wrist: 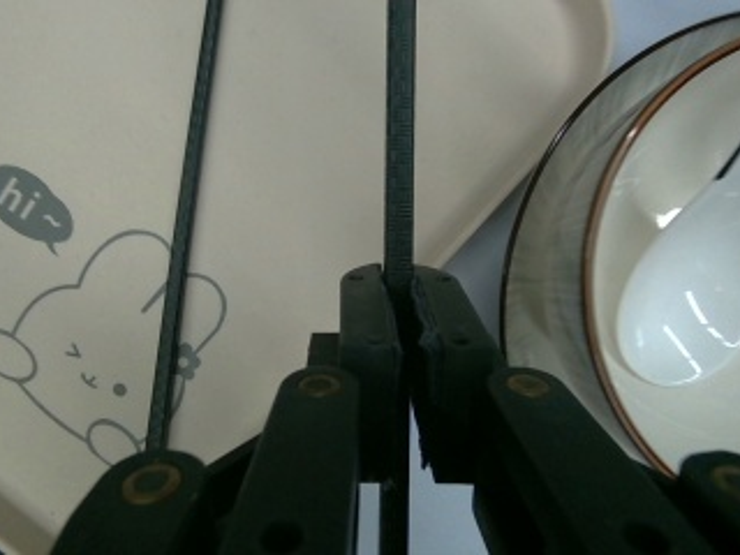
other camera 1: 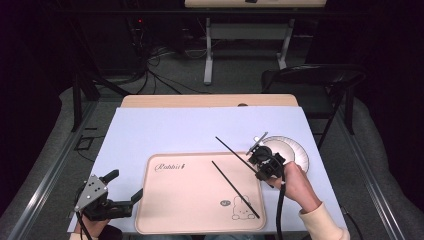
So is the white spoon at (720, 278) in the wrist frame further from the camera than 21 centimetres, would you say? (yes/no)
no
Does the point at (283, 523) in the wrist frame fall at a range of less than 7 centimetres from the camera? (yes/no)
yes
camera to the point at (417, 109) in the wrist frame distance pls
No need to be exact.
17 centimetres
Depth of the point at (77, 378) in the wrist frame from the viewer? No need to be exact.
16 centimetres
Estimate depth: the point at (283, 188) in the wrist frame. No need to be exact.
17 centimetres
